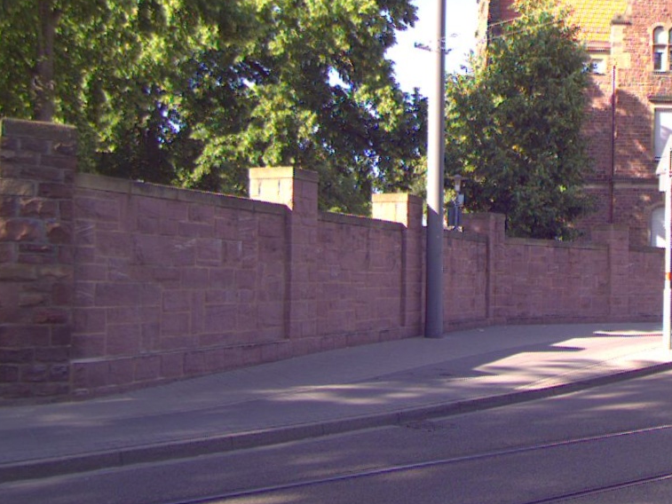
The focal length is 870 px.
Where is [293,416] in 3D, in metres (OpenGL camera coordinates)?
(-0.39, -1.51, -8.41)

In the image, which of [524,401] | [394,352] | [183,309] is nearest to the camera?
[524,401]

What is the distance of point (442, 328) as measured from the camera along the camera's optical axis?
17.6 m

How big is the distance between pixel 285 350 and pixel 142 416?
16.0ft

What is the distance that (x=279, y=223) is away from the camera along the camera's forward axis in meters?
13.0

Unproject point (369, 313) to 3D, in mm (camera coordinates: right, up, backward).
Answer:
(633, -1062, -15653)

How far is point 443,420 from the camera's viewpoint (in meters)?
8.80

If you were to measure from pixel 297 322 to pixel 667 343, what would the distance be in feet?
24.7

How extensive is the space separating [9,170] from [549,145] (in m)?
18.9

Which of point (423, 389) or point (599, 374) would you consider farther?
point (599, 374)

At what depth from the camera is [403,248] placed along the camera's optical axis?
54.9 ft

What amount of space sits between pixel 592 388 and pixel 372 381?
2847 mm

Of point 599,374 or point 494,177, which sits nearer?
point 599,374

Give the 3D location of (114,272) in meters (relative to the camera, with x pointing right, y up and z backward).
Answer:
(-2.43, -0.23, -10.08)

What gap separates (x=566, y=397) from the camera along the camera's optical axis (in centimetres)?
1027

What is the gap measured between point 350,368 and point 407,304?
5396mm

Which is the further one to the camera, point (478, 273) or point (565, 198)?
point (565, 198)

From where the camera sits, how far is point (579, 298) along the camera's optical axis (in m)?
23.0

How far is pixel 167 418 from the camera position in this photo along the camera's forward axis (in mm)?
8277

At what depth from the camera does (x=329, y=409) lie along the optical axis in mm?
8780

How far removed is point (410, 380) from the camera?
35.1 feet

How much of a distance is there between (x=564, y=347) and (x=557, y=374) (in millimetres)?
3132

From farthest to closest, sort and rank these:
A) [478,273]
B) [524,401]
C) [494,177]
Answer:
[494,177]
[478,273]
[524,401]
